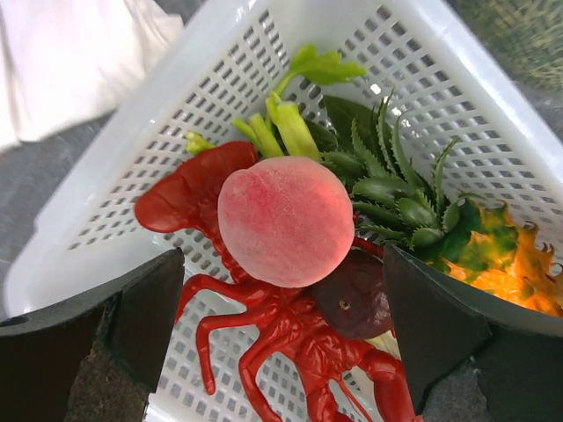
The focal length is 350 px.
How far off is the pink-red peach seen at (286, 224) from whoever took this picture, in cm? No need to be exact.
Along the camera's viewing axis, the pink-red peach seen at (286, 224) is 17 cm out.
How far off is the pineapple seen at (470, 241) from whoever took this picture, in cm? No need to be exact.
Along the camera's viewing axis, the pineapple seen at (470, 241) is 20 cm out.
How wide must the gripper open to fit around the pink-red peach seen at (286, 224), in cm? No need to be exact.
The true width of the pink-red peach seen at (286, 224) is 7 cm.
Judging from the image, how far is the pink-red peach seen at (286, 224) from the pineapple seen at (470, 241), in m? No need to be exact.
Straight-line distance, the pink-red peach seen at (286, 224) to the pineapple seen at (470, 241): 0.11 m.
